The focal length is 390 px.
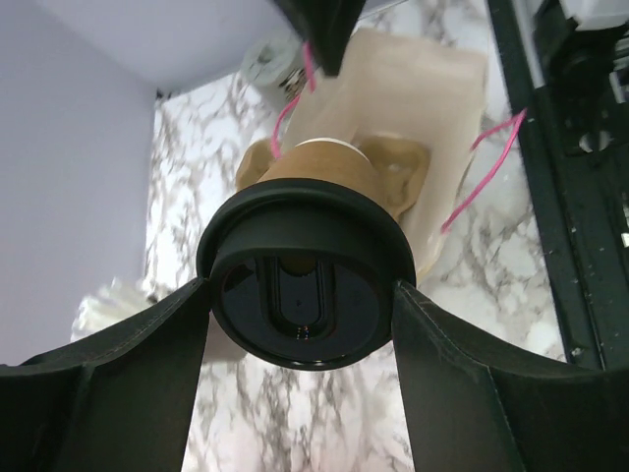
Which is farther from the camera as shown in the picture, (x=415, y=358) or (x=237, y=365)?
(x=237, y=365)

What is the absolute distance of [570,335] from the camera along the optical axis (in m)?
0.45

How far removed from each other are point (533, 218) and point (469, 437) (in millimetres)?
499

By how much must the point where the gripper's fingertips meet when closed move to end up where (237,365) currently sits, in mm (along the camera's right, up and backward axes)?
(-127, -189, -492)

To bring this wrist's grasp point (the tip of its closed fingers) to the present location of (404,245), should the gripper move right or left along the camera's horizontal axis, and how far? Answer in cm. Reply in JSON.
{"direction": "right", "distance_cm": 3.8}

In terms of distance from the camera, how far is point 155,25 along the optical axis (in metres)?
0.74

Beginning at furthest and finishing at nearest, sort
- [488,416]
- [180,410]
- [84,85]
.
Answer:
[84,85]
[180,410]
[488,416]

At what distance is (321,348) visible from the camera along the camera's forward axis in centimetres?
15.3

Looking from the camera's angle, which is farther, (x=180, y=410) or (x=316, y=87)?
(x=316, y=87)

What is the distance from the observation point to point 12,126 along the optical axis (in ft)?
2.01

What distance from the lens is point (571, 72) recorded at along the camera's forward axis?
42.0cm

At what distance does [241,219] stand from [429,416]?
0.09m

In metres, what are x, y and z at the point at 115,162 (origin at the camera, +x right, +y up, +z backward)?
(-0.411, 0.159, -0.779)

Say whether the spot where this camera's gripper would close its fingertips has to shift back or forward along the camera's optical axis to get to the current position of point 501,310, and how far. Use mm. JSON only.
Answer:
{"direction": "forward", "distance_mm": 342}

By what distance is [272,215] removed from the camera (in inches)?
5.25

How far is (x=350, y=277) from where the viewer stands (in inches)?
5.28

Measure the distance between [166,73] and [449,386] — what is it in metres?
0.96

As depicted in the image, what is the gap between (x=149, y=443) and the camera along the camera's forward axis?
9.3 centimetres

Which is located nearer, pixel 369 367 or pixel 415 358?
pixel 415 358

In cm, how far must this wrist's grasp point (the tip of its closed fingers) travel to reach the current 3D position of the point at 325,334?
2.0

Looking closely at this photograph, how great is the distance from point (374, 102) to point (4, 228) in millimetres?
579

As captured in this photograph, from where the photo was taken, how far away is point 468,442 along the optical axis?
0.07 metres

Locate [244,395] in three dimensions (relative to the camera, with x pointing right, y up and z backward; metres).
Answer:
(-0.118, -0.252, -0.623)

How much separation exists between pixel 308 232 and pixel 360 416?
19.09 inches

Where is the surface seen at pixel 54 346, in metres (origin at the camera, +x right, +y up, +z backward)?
(-0.426, -0.172, -0.617)

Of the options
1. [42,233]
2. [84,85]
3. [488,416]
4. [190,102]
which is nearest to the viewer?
[488,416]
